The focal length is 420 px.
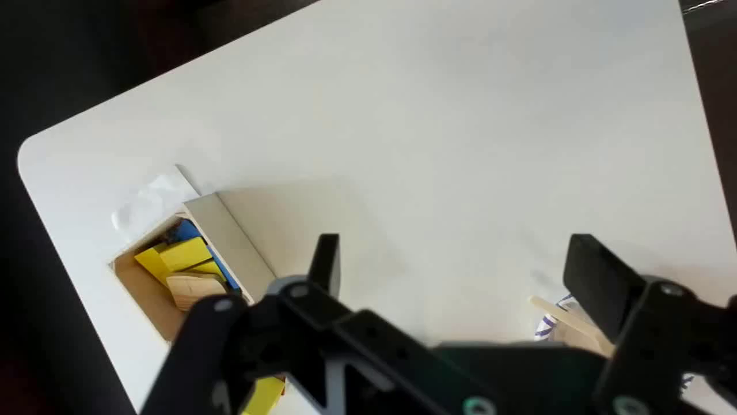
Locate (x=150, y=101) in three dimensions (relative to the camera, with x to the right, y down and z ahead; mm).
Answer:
(-261, -128, 500)

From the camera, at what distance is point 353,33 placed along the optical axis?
43.8 cm

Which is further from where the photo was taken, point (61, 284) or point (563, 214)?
point (61, 284)

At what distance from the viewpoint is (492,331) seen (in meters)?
0.477

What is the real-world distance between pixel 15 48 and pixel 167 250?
56.4cm

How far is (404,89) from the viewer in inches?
17.30

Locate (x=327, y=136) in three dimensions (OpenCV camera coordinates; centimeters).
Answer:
(-4.9, -8.0, 46.6)

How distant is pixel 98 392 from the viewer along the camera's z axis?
85.9 cm

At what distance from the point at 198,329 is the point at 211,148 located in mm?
434

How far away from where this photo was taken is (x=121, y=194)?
0.535 m

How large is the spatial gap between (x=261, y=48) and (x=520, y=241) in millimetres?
348

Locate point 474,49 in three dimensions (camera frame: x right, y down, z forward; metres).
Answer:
(0.102, -0.158, 0.418)

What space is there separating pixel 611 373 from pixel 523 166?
1.247 ft

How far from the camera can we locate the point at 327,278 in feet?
0.422

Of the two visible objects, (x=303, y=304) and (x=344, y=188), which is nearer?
(x=303, y=304)

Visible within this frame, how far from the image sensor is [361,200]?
47.4 centimetres

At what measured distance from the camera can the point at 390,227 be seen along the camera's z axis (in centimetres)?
47.4

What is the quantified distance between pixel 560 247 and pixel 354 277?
22.7 cm

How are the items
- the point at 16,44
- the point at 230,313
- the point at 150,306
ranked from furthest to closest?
the point at 16,44 → the point at 150,306 → the point at 230,313

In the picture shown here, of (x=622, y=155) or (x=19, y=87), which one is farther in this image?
(x=19, y=87)

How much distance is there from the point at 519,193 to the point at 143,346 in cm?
52.9

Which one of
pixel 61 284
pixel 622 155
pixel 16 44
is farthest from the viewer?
pixel 61 284

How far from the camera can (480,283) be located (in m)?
0.468
